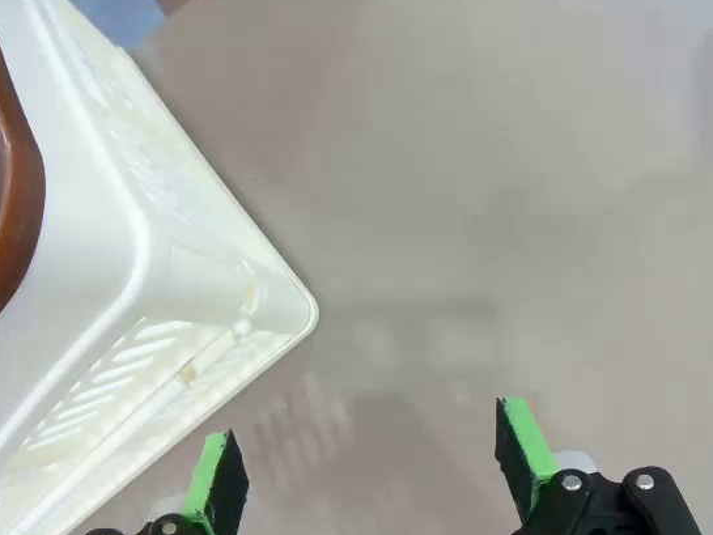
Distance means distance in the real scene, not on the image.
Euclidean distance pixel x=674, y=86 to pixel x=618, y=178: 10.4 centimeters.
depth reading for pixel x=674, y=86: 27.2 centimeters.
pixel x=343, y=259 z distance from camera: 25.2 centimeters.
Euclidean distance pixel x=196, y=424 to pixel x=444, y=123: 21.9 centimeters.
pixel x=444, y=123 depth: 26.8 centimeters.
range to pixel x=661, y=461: 22.1 centimeters.
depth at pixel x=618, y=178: 25.8 centimeters.
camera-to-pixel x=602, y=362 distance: 23.5 centimeters.
